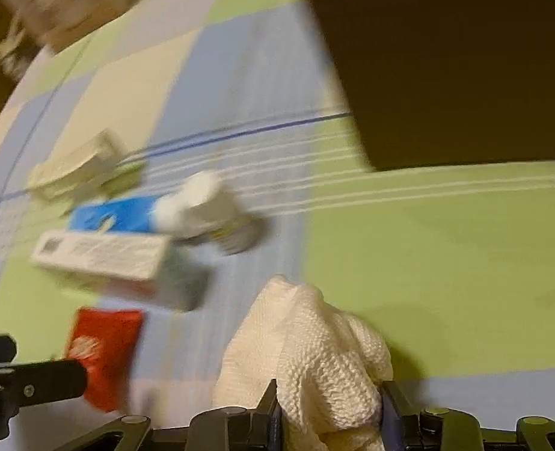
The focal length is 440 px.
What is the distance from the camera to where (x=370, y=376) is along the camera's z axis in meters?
0.131

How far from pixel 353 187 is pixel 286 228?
0.045 m

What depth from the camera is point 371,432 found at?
119 millimetres

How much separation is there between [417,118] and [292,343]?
13.9cm

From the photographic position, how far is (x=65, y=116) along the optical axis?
458mm

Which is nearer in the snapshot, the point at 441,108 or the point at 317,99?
the point at 441,108

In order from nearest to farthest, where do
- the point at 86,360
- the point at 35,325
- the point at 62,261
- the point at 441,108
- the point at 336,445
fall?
the point at 336,445, the point at 441,108, the point at 86,360, the point at 62,261, the point at 35,325

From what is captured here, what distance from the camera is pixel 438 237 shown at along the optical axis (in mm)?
218

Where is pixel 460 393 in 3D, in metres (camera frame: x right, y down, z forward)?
(0.078, 0.071, 0.172)

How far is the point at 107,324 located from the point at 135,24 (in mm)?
425

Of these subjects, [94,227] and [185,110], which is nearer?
[94,227]

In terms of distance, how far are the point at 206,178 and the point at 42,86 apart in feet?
1.499

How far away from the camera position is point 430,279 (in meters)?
0.207

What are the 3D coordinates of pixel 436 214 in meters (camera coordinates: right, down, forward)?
(0.083, -0.007, 0.225)

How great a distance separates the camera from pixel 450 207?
0.735 ft

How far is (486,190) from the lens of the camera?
221 millimetres

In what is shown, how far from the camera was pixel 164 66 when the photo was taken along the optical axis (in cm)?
42.2

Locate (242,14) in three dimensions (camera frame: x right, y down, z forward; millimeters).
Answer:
(-40, -215, 423)

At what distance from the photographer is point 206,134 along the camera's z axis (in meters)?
0.333

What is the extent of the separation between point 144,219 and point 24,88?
0.465 meters

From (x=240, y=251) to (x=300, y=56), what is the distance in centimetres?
17.8

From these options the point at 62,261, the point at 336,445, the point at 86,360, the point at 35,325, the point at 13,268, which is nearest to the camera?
the point at 336,445

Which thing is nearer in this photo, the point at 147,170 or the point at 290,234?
the point at 290,234
